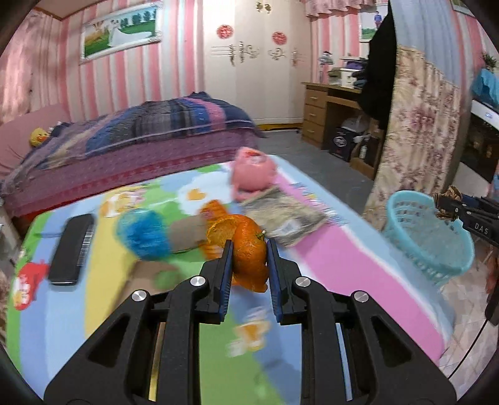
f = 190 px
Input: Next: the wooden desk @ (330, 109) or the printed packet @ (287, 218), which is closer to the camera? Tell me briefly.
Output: Closer: the printed packet
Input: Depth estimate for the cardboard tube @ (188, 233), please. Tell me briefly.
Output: About 9.4 inches.
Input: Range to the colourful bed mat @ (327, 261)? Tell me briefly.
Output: 9.1 inches, roughly.
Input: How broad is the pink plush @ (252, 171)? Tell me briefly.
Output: roughly 3.2 inches
